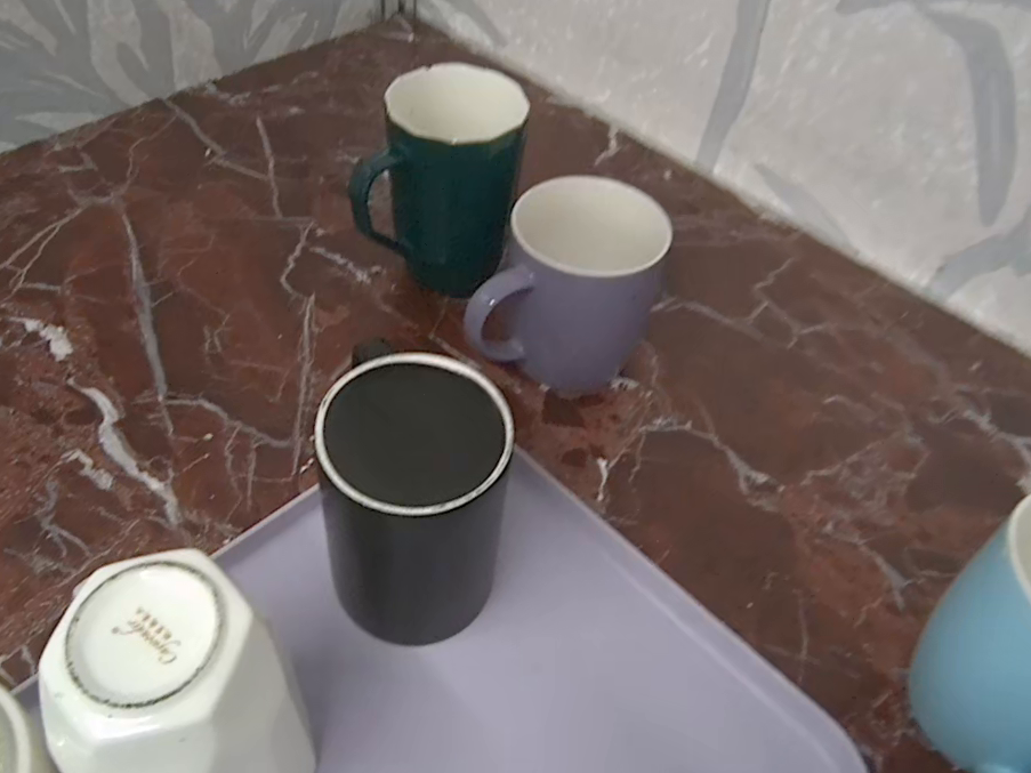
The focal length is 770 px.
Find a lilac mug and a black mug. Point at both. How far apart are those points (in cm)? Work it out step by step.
Lilac mug: pixel (578, 280), depth: about 39.9 cm
Black mug: pixel (411, 418), depth: about 31.4 cm
Gap in the image plane: about 10.7 cm
Depth gap = 39.9 - 31.4 = 8.5 cm
Total distance = sqrt(gap in the image plane^2 + depth gap^2) = sqrt(10.7^2 + 8.5^2) = 13.7 cm
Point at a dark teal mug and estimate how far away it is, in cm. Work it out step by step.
Location: (457, 109)
Opposite edges: (364, 161), (514, 191)
Span in the image = sqrt((514 - 364)^2 + (191 - 161)^2) = 153 px
True span: about 9.0 cm
Distance from the camera = focal length * true span / span in the image = 770 * 9.0 / 153 = 45.3 cm
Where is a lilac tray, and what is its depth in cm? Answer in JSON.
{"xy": [594, 714], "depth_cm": 33.7}
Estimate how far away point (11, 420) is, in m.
0.435
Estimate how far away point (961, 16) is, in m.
0.480
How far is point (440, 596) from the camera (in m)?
0.327
